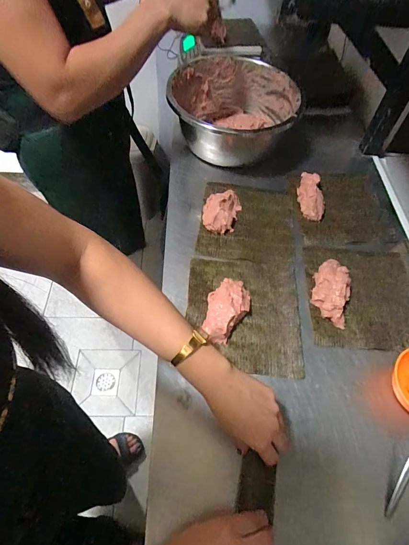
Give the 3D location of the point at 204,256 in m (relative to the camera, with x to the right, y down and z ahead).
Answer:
(0.000, -0.029, 0.610)

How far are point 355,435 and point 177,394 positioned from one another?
25.8 centimetres

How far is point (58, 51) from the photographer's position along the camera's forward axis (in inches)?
18.96

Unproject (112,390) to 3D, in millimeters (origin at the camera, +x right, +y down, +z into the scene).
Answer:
(-362, 461, 1266)

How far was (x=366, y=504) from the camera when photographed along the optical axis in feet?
1.357

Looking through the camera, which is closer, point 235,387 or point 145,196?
point 235,387

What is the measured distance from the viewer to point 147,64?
135.1 cm

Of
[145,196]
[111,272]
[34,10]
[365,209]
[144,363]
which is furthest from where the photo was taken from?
[144,363]

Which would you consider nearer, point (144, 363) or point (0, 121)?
point (0, 121)

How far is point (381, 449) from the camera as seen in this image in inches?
17.61

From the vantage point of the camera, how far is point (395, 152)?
827 mm

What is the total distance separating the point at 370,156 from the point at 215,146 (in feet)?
1.327

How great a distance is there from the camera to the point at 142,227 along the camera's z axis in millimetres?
996

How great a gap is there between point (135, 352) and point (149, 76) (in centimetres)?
119.1

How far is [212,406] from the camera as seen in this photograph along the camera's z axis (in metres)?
0.376

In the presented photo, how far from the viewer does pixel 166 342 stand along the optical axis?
0.365 meters

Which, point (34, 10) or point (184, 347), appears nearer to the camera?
point (184, 347)

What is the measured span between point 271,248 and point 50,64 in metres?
0.478

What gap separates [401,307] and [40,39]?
2.383ft

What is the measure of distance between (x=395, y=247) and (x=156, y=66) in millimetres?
1200

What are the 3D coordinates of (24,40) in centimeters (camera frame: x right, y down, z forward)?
(-26.3, -34.0, 47.3)

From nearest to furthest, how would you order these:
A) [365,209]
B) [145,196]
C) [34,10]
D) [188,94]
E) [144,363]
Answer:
[34,10] < [365,209] < [188,94] < [145,196] < [144,363]

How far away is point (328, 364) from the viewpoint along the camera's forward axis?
511 mm
